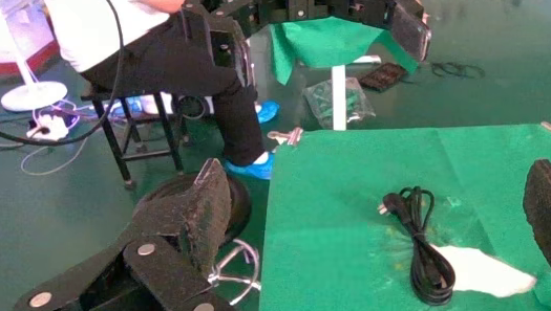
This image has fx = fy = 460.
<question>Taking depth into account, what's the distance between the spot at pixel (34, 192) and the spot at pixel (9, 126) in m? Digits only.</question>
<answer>0.57</answer>
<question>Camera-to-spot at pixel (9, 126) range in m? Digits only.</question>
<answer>2.50</answer>
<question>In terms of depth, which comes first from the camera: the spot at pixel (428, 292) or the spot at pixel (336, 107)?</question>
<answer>spot at pixel (428, 292)</answer>
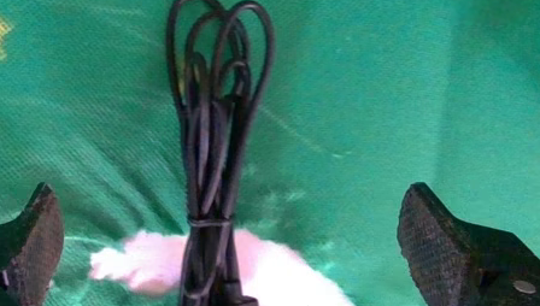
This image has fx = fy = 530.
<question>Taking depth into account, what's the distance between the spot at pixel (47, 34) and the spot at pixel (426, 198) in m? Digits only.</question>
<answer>0.13</answer>
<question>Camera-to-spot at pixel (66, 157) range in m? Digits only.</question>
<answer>0.17</answer>
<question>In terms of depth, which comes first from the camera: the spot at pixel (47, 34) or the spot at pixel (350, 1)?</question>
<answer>spot at pixel (47, 34)</answer>
